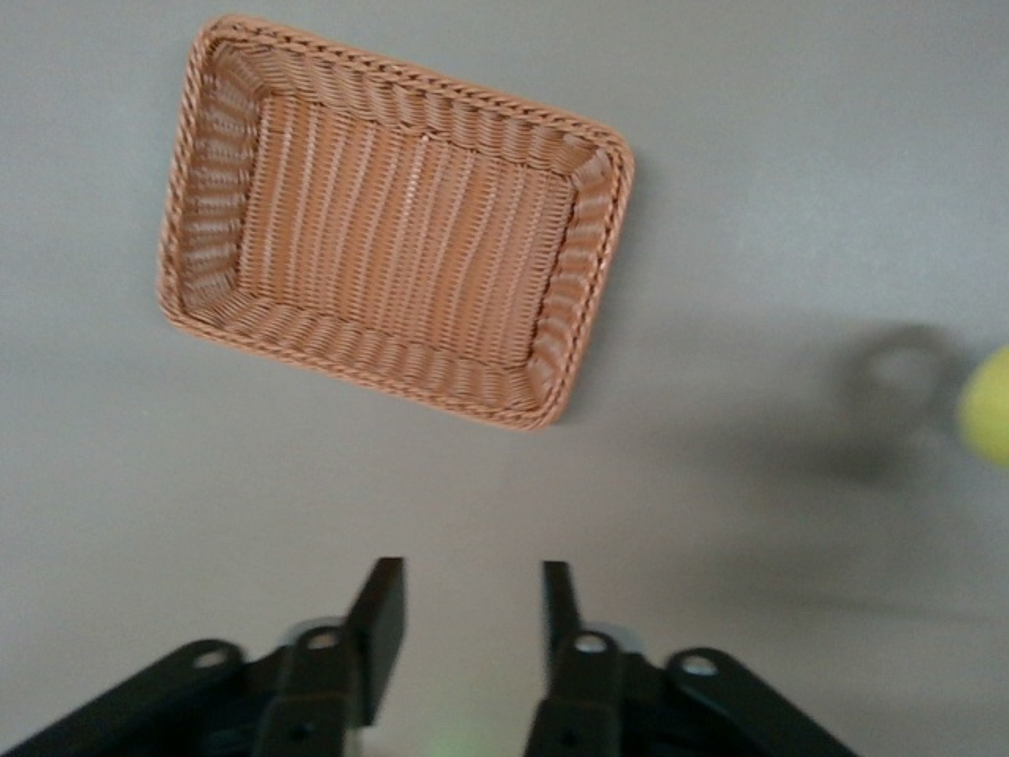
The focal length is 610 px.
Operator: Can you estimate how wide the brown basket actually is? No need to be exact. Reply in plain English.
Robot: I'd estimate 34 centimeters.
